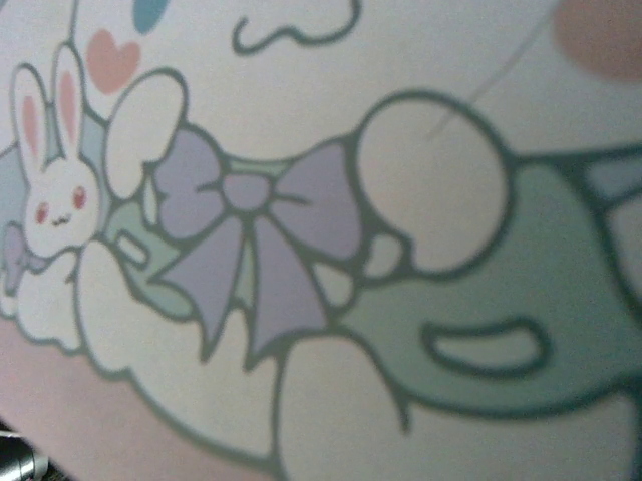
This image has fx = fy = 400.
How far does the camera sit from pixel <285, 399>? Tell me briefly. Pixel <285, 399> appears at a camera distance of 3.9 cm.
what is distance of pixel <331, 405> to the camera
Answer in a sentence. The distance between the camera and pixel <331, 405> comes out to 3.7 cm.
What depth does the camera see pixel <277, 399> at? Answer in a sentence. The distance between the camera and pixel <277, 399> comes out to 3.9 cm.
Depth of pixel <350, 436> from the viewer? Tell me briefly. The distance between the lens and pixel <350, 436> is 3.6 cm.
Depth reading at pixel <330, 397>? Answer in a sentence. From where the picture was taken, pixel <330, 397> is about 3.7 cm away.
